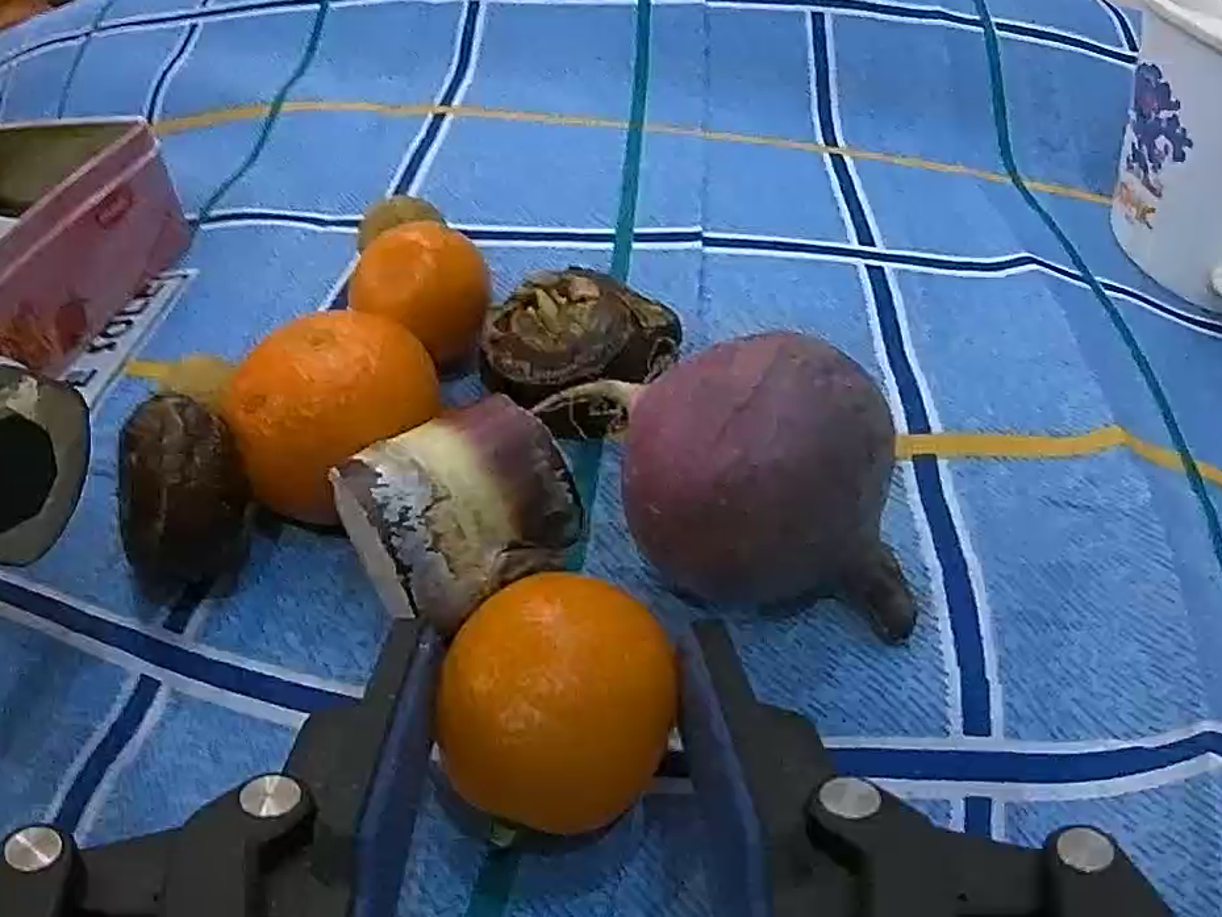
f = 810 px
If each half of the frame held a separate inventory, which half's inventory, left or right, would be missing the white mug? left
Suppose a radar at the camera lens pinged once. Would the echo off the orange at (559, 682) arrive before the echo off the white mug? yes
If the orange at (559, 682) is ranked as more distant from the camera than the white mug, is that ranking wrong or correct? wrong
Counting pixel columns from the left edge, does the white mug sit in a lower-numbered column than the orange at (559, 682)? no
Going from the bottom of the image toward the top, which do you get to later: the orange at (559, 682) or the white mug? the white mug
